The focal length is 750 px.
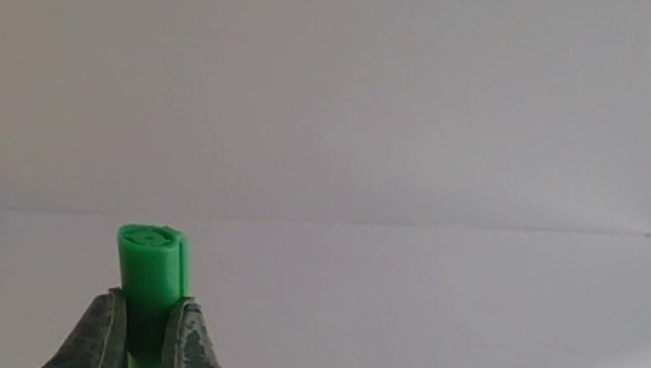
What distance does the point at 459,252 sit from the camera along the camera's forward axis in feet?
3.351

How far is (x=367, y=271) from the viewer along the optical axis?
0.992 metres

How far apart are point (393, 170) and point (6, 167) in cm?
47.6

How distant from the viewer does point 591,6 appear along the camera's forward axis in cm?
67.5

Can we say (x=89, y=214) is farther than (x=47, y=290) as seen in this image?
Yes

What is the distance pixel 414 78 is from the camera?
0.756 metres

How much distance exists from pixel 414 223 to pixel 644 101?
32.2cm

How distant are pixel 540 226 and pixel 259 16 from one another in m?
0.528

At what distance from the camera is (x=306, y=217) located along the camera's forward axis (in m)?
0.998

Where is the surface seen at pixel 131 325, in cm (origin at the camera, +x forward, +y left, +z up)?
(13.4, 3.6, -2.6)

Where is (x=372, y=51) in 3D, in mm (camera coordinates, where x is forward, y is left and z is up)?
(720, -40, 124)

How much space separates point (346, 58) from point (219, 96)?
0.456 feet

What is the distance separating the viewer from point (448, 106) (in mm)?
795

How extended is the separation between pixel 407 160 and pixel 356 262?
181 mm

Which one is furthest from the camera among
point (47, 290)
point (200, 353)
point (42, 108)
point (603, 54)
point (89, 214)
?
point (89, 214)

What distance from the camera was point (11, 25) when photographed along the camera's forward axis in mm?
672

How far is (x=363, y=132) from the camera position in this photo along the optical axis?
0.834 m

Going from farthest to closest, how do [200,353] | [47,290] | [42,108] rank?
1. [47,290]
2. [42,108]
3. [200,353]

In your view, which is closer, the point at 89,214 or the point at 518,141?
the point at 518,141

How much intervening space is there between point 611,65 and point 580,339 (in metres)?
0.381

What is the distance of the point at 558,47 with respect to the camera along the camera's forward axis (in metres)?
0.721

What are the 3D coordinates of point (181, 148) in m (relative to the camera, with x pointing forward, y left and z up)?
(0.856, 0.169, 0.042)

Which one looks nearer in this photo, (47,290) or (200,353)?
(200,353)
